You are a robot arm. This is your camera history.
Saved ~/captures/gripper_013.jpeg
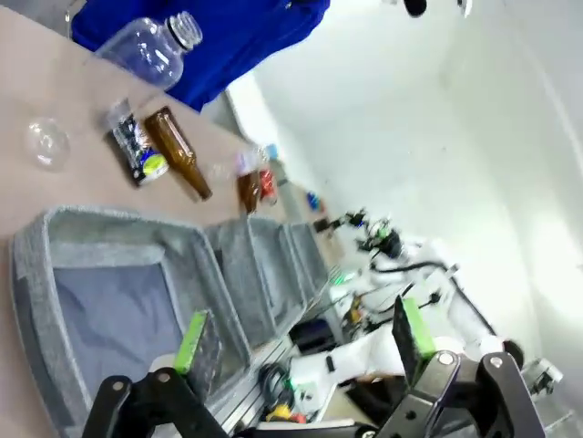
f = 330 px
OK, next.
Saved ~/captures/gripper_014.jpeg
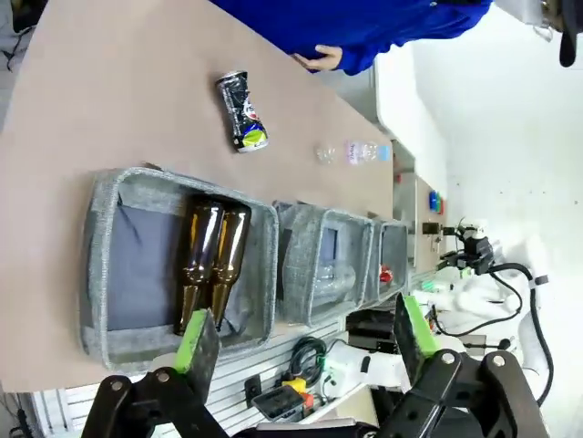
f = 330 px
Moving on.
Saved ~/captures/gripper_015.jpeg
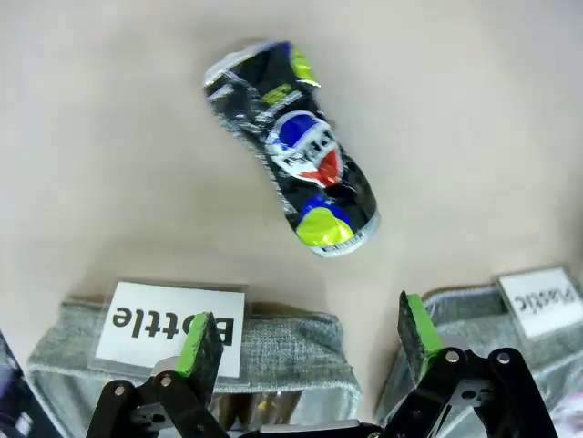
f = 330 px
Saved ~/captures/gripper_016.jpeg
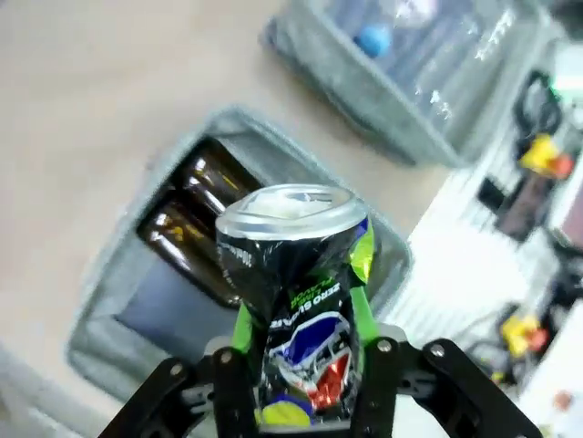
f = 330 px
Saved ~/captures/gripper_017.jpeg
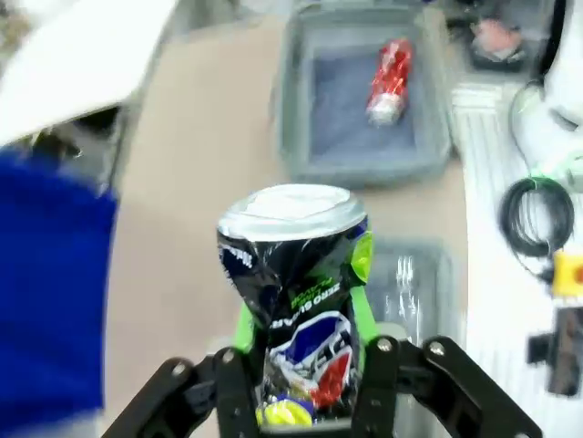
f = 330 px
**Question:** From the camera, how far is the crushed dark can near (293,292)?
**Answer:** From where the picture was taken, the crushed dark can near (293,292) is about 0.11 m away.

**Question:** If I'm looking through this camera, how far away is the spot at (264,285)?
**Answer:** The spot at (264,285) has a depth from the camera of 0.11 m.

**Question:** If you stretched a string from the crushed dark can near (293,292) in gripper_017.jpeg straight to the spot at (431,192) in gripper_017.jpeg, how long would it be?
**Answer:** The distance from the crushed dark can near (293,292) in gripper_017.jpeg to the spot at (431,192) in gripper_017.jpeg is 0.39 m.

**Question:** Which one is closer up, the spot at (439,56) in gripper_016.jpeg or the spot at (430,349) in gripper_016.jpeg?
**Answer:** Between the spot at (439,56) in gripper_016.jpeg and the spot at (430,349) in gripper_016.jpeg, the one that comes first in depth is the spot at (430,349) in gripper_016.jpeg.

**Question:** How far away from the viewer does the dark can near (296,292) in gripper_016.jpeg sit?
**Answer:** Looking through the camera, the dark can near (296,292) in gripper_016.jpeg is about 0.11 m away.

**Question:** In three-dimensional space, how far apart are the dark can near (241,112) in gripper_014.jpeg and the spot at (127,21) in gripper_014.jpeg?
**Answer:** The Euclidean distance from the dark can near (241,112) in gripper_014.jpeg to the spot at (127,21) in gripper_014.jpeg measures 0.23 m.

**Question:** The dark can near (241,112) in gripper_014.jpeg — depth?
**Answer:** The dark can near (241,112) in gripper_014.jpeg appears at a camera distance of 0.50 m.

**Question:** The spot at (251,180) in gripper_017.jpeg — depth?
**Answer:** The image puts the spot at (251,180) in gripper_017.jpeg at a depth of 0.51 m.

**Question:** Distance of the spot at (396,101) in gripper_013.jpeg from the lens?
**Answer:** Measured from the camera, the spot at (396,101) in gripper_013.jpeg is 3.36 m away.

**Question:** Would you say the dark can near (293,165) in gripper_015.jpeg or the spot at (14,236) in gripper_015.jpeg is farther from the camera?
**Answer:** Ranking the dark can near (293,165) in gripper_015.jpeg and the spot at (14,236) in gripper_015.jpeg by depth, the farther comes out as the spot at (14,236) in gripper_015.jpeg.

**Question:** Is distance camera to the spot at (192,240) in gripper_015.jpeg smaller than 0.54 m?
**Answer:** yes

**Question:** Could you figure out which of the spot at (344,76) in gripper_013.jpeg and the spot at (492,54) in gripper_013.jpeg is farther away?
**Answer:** Between the spot at (344,76) in gripper_013.jpeg and the spot at (492,54) in gripper_013.jpeg, the greater distance from the camera belongs to the spot at (344,76) in gripper_013.jpeg.

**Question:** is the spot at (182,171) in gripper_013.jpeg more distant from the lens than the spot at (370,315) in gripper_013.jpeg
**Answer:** no

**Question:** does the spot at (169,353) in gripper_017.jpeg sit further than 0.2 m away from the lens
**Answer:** yes

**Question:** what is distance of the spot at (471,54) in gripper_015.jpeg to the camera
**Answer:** From the lens, the spot at (471,54) in gripper_015.jpeg is about 0.21 m away.

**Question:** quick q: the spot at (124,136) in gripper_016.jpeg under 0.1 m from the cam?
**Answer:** no

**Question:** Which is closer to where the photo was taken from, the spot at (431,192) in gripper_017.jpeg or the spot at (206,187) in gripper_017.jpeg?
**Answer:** Of the spot at (431,192) in gripper_017.jpeg and the spot at (206,187) in gripper_017.jpeg, the lower depth value goes to the spot at (431,192) in gripper_017.jpeg.

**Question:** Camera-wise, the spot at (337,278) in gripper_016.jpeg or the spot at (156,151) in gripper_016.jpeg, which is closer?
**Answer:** Comparing the spot at (337,278) in gripper_016.jpeg with the spot at (156,151) in gripper_016.jpeg, the nearer to the camera is the spot at (337,278) in gripper_016.jpeg.

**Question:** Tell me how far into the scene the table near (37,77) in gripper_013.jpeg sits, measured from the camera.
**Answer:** By my estimate, the table near (37,77) in gripper_013.jpeg is 0.31 m from the camera.

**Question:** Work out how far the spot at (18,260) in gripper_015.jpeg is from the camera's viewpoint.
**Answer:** The depth of the spot at (18,260) in gripper_015.jpeg is 0.24 m.

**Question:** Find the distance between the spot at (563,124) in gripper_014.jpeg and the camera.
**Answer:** The range from the camera to the spot at (563,124) in gripper_014.jpeg is 2.37 m.

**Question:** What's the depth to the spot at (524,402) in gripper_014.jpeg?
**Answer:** The z-distance from the camera to the spot at (524,402) in gripper_014.jpeg is 0.07 m.

